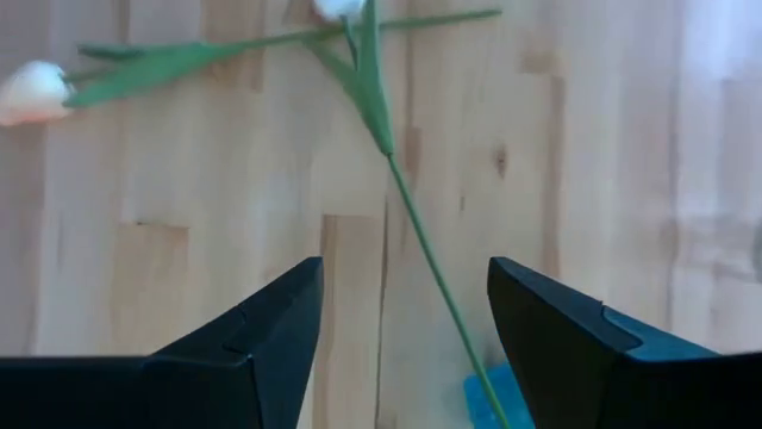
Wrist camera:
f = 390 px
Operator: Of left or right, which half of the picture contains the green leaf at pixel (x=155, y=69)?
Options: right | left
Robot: left
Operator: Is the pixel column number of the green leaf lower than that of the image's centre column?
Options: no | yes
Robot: yes
